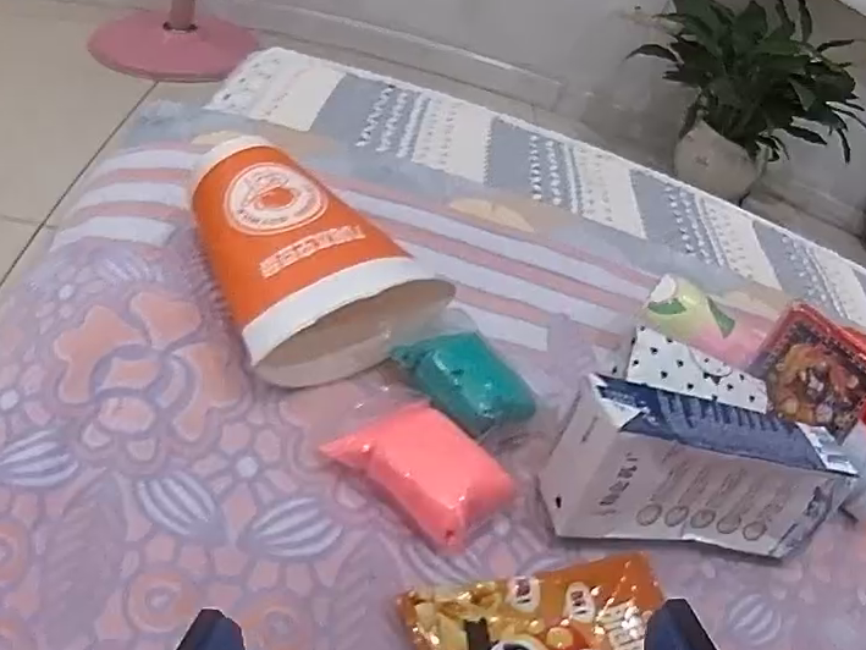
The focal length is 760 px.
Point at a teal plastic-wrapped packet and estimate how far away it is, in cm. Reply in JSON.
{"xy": [450, 364], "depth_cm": 30.4}
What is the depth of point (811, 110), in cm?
132.3
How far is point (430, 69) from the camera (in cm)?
162.0
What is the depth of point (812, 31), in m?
1.464
